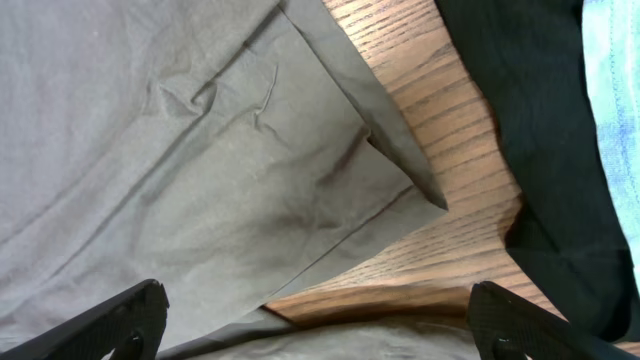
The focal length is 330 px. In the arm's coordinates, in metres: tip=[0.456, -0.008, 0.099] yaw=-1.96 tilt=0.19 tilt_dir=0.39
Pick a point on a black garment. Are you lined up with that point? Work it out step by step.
Black garment: at (516, 36)
Going straight down, the gripper lands at: (341, 187)
Gap right in the image ≈ 0.082 m
Gap up in the image ≈ 0.081 m
Image right, in the arm's axes = (cos(yaw), sin(yaw)) = (cos(-1.96), sin(-1.96)) = (-0.379, -0.925)
Image up, in the arm's axes = (-sin(yaw), cos(yaw)) = (0.925, -0.379)
Move = gap right × image right + gap up × image up = 0.082 × (-0.379, -0.925) + 0.081 × (0.925, -0.379) = (0.044, -0.107) m
Goal = tip + move = (0.456, -0.008) + (0.044, -0.107) = (0.500, -0.115) m
Length of the move = √(0.044² + (-0.107)²) = 0.116 m
Lined up (within 0.02 m)? 0.116 ≥ 0.02, so no
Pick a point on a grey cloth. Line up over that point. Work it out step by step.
Grey cloth: at (394, 338)
Going straight down, the gripper lands at: (341, 187)
Gap right in the image ≈ 0.039 m
Gap up in the image ≈ -0.102 m
Image right, in the arm's axes = (cos(yaw), sin(yaw)) = (cos(-1.96), sin(-1.96)) = (-0.379, -0.925)
Image up, in the arm's axes = (-sin(yaw), cos(yaw)) = (0.925, -0.379)
Move = gap right × image right + gap up × image up = 0.039 × (-0.379, -0.925) + (-0.102) × (0.925, -0.379) = (-0.109, 0.003) m
Goal = tip + move = (0.456, -0.008) + (-0.109, 0.003) = (0.347, -0.005) m
Length of the move = √((-0.109)² + 0.003²) = 0.109 m
Lined up already (within 0.02 m)? 0.109 ≥ 0.02, so no
